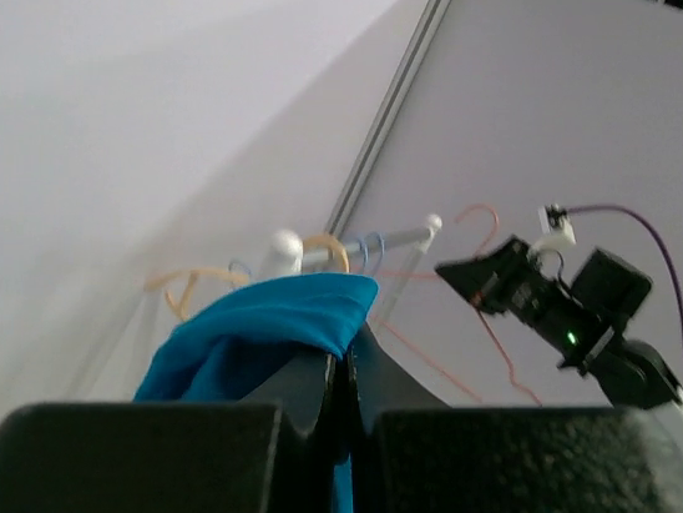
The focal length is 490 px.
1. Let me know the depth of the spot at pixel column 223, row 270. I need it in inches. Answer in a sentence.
The spot at pixel column 223, row 270 lies at roughly 29.1 in from the camera.
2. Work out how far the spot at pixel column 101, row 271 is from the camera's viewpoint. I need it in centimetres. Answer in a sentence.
From the lens, the spot at pixel column 101, row 271 is about 55.1 cm away.
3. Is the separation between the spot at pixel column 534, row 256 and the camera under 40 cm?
no
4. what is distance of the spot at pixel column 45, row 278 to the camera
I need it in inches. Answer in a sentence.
Measured from the camera, the spot at pixel column 45, row 278 is 19.6 in away.
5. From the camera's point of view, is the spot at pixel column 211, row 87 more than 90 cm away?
no
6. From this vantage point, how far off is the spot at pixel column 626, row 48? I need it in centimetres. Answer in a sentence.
The estimated depth of the spot at pixel column 626, row 48 from the camera is 70.7 cm.
